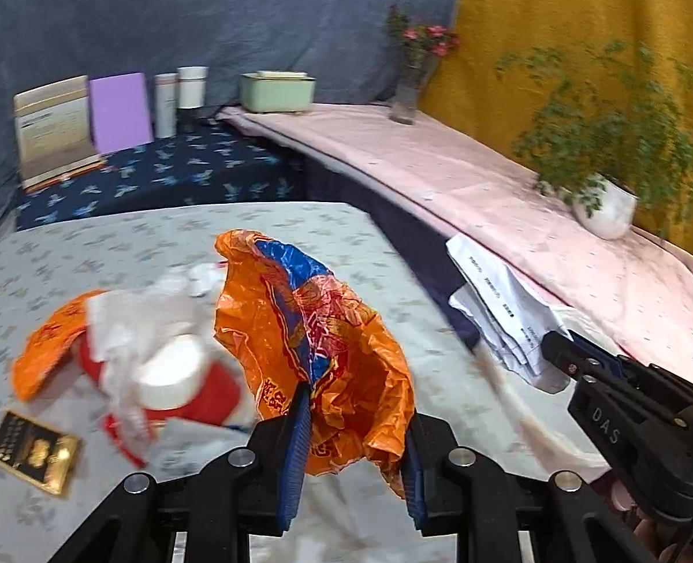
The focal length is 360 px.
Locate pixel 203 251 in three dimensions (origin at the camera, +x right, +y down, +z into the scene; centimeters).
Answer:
(-18.2, -4.0, 42.7)

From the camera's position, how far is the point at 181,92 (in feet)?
2.73

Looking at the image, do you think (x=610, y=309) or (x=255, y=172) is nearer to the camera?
(x=610, y=309)

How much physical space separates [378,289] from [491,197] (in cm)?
42.4

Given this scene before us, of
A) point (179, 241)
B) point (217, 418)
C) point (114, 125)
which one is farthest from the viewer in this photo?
point (114, 125)

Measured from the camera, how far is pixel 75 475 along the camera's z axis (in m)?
0.18

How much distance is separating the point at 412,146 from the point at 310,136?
11.30 inches

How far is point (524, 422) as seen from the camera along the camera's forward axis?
0.29 metres

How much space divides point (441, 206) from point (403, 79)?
30.62 inches

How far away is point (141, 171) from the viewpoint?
66.9cm

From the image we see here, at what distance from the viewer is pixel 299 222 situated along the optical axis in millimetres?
524

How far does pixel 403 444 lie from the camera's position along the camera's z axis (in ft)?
0.28

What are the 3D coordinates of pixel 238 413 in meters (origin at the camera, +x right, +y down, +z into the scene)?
(-0.080, 0.097, 0.242)

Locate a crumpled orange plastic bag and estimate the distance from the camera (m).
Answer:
[314,339], 0.110 m

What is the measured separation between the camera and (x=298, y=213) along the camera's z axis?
0.54 meters

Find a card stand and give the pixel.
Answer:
(54, 125)

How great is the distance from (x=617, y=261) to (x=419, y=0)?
1.07m

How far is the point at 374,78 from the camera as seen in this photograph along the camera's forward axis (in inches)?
47.19

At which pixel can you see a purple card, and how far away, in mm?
(119,112), 731 mm

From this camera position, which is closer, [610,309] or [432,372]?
[432,372]
